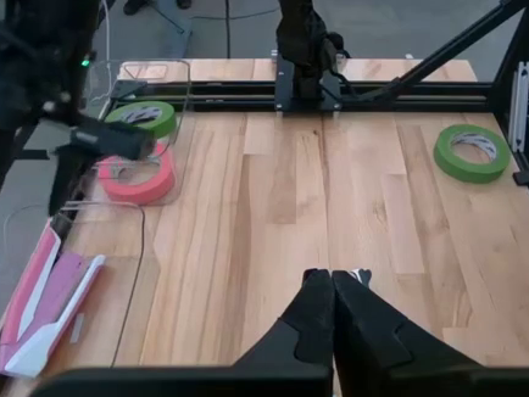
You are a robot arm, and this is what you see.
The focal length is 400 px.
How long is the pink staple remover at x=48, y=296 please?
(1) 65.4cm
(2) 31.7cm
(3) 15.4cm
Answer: (3)
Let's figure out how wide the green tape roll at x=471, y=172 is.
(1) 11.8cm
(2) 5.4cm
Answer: (1)
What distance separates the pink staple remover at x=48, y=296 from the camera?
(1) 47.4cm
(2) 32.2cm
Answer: (1)
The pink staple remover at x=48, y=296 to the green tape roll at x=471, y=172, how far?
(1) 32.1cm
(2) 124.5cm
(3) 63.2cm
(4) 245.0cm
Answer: (3)
